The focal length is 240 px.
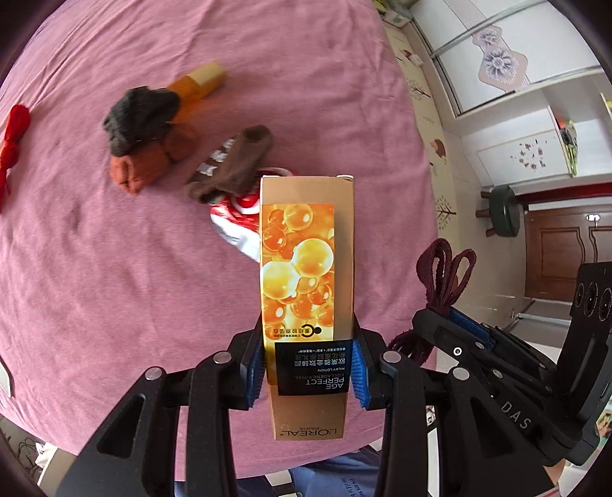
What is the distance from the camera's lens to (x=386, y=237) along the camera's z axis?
281 millimetres

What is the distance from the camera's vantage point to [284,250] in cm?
8.5

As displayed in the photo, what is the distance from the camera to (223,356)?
0.078m

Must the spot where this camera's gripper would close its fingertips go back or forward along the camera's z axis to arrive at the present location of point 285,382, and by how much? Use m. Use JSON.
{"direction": "back", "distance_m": 0.042}

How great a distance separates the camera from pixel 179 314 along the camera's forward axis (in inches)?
7.70

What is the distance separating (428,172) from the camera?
1.060 ft

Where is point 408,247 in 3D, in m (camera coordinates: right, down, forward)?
(0.136, -0.011, 0.296)

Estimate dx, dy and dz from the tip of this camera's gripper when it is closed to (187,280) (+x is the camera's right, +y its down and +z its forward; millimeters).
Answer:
(-112, -12, 69)

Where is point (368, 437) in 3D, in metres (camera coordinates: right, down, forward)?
(0.086, 0.254, 0.249)

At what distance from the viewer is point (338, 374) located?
0.090 m

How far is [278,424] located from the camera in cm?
9.0

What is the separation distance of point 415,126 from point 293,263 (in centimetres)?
37.3

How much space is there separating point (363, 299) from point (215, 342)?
6.71 inches

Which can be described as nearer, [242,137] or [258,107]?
[242,137]

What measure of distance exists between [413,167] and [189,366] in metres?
0.386

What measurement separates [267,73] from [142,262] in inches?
10.20

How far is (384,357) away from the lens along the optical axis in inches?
2.99

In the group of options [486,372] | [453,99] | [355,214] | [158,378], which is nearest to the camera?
[158,378]

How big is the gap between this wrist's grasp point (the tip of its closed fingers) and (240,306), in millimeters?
107

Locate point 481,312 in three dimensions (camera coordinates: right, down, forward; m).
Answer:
(1.235, 0.403, 1.291)

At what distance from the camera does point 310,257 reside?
0.281ft

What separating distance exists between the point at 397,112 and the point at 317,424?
15.75 inches

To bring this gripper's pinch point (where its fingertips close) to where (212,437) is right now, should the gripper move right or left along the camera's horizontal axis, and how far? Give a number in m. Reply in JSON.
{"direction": "left", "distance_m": 0.024}

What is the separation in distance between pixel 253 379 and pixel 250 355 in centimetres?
1.0

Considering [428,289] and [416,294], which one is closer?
[428,289]

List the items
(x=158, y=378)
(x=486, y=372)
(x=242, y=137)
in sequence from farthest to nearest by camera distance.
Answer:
(x=242, y=137) > (x=486, y=372) > (x=158, y=378)

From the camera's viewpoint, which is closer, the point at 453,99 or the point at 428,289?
the point at 428,289
